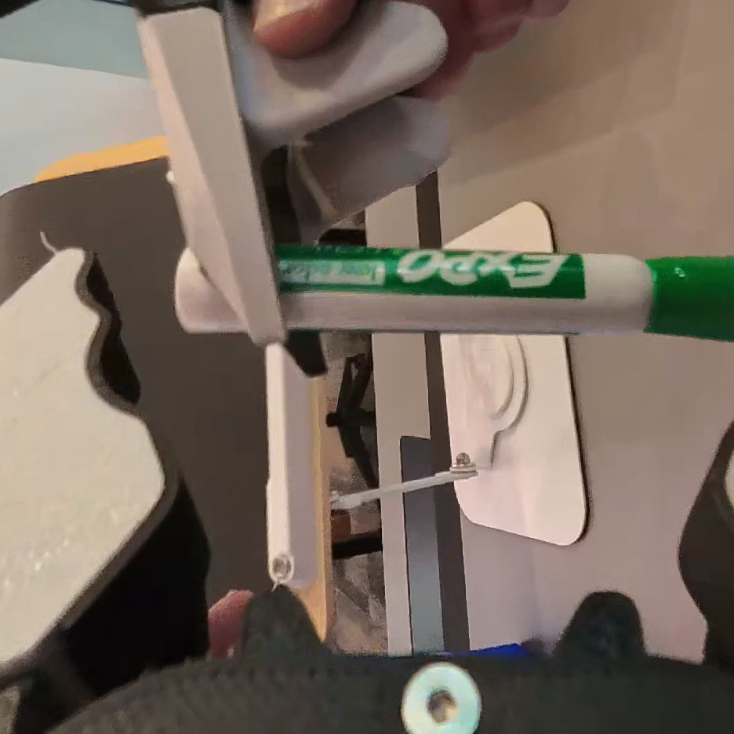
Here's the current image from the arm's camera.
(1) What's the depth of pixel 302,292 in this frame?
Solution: 12.2 cm.
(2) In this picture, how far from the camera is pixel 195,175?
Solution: 11.7 cm.
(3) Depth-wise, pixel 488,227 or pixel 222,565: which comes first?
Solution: Pixel 222,565.
